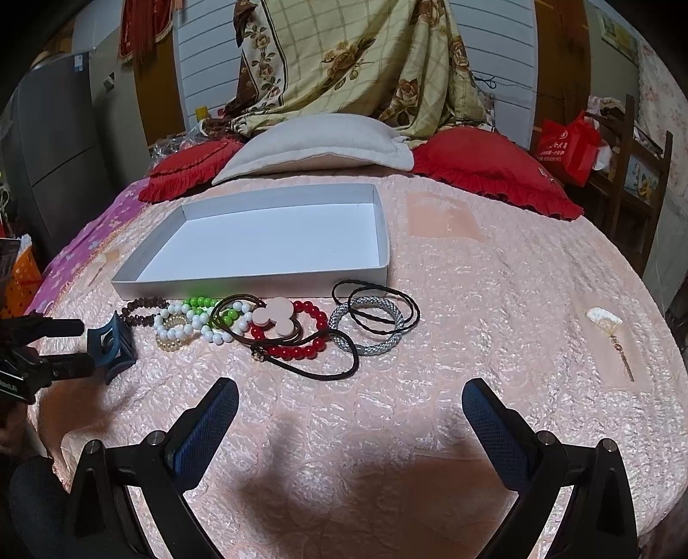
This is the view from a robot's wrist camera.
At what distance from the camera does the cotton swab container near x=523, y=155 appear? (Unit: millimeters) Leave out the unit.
cotton swab container not found
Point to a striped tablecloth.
not in this picture
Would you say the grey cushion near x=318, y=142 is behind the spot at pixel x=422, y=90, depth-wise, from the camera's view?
no
